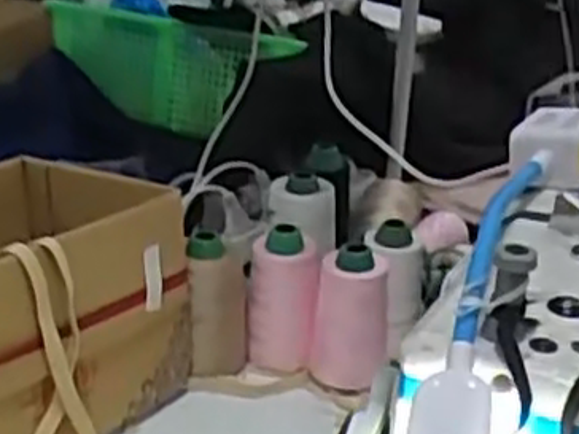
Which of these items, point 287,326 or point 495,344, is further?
point 287,326

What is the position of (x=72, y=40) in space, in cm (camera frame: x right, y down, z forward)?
(-24.7, -20.0, 124.7)

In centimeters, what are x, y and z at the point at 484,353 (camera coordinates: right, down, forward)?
(7.7, 5.4, 43.7)

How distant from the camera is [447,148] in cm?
113.0

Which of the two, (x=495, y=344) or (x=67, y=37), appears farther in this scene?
(x=67, y=37)

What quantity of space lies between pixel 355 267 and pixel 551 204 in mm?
222

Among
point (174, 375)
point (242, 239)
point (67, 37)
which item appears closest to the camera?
point (174, 375)

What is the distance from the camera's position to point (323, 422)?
30.14 inches

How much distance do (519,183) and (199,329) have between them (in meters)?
0.287

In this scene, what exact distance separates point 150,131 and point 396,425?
33.11 inches

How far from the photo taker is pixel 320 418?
768mm

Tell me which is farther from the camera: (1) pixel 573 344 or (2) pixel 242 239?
(2) pixel 242 239

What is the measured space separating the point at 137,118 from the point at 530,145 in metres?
0.738

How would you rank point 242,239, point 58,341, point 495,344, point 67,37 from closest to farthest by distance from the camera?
point 495,344
point 58,341
point 242,239
point 67,37

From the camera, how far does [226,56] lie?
3.918 feet

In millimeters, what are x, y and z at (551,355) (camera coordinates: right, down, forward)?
(104, 55, 439)

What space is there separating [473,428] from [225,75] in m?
0.852

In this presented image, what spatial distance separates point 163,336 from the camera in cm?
74.5

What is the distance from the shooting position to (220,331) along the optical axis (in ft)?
2.594

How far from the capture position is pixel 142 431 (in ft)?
2.440

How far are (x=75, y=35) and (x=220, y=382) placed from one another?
58.7cm

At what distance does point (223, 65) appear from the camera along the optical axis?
3.944 feet

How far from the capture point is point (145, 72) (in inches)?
48.45
